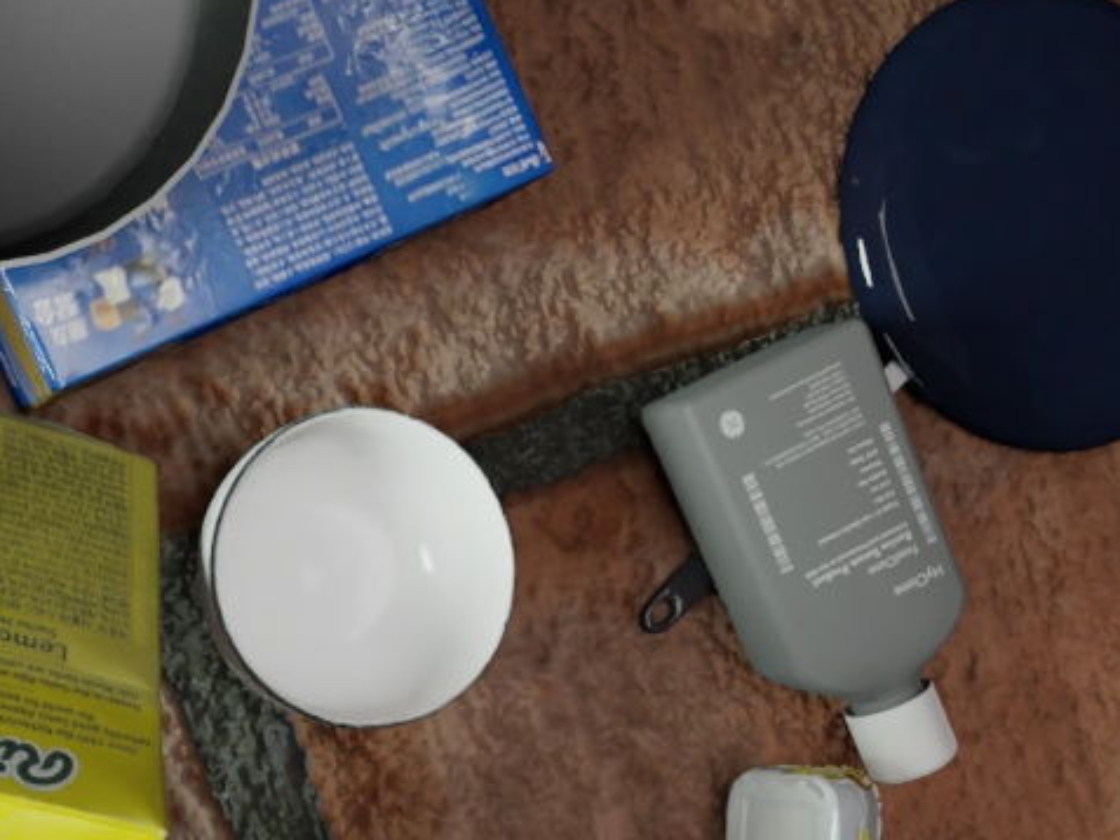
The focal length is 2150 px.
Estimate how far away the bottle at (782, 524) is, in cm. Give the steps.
Endpoints: (866, 324), (866, 774)
True span ~ 17.5 cm
Span in pixels = 774 - 324 = 450 px
Depth = focal length * true span / span in pixels = 2150 * 17.5 / 450 = 83.6 cm
